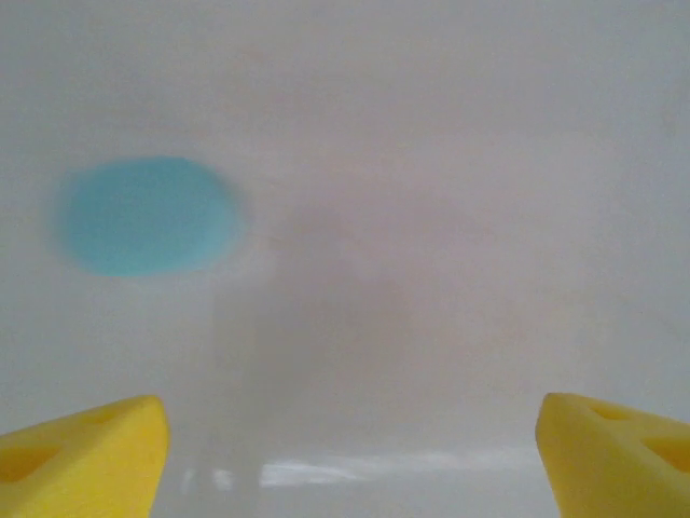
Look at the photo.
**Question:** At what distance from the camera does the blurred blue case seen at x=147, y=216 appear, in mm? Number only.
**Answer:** 167

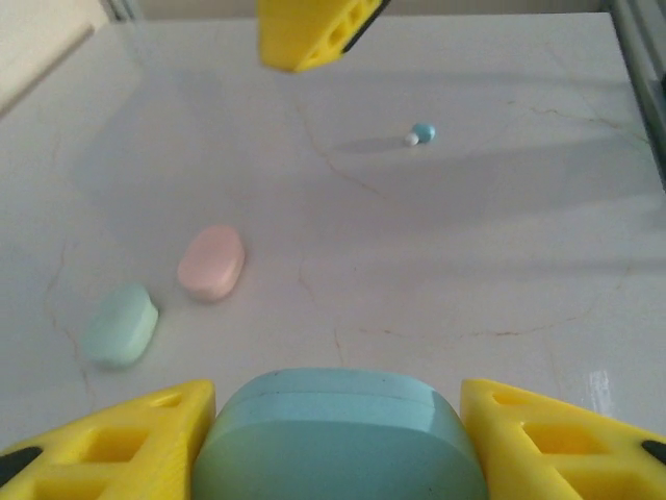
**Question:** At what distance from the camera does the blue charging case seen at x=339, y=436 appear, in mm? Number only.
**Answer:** 72

